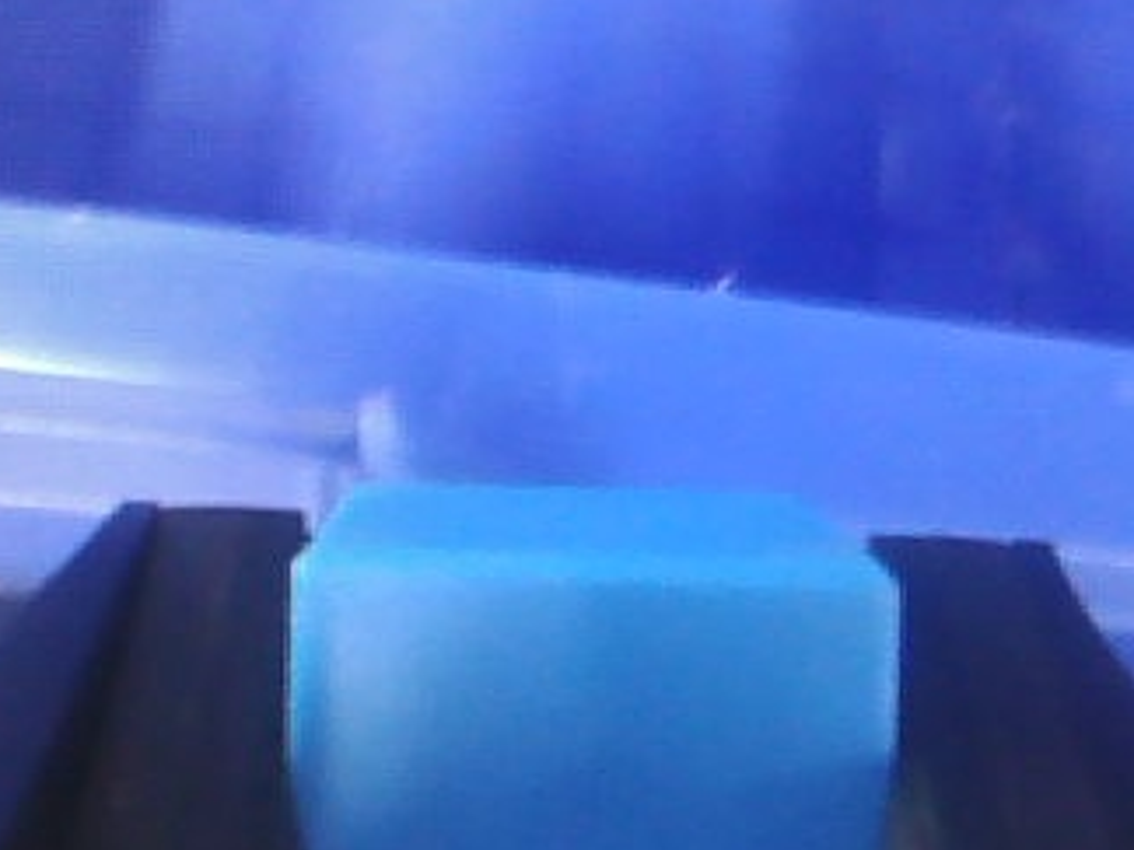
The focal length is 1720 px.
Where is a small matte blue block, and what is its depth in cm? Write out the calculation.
Pixel: (596, 718)
Opposite edges: (304, 831), (878, 836)
Apparent span = sqrt((878 - 304)^2 + (836 - 831)^2) = 574 px
Actual span: about 3.1 cm
Distance = focal length * actual span / apparent span = 1720 * 3.1 / 574 = 9.3 cm
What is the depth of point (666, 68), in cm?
37.4
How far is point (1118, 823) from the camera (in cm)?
8.6
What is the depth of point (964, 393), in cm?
16.4
